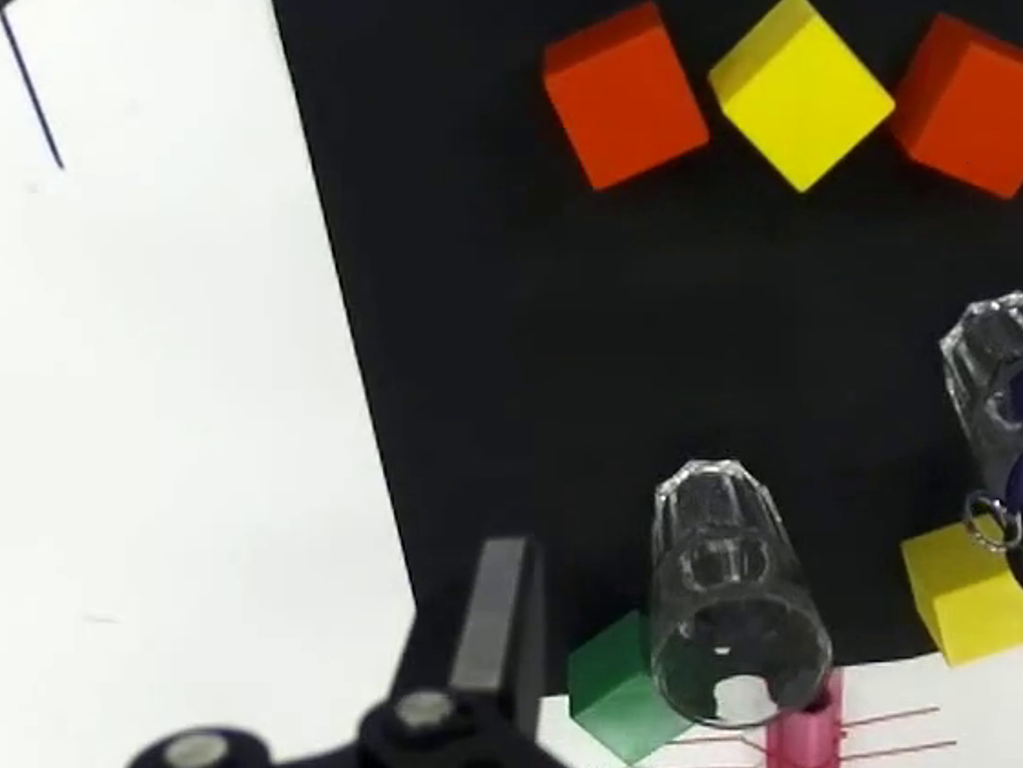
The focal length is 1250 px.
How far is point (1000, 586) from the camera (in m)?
0.610
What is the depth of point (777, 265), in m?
0.569
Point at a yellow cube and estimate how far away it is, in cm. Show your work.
Location: (801, 99)
Endpoints: (746, 35), (850, 149)
Apparent size = √((850 - 746)² + (149 - 35)²) = 154 px
Physical size ≈ 6.1 cm
Distance from the camera = focal length · physical size / apparent size = 1250 · 6.1 / 154 = 49.5 cm
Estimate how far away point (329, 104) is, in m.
0.518
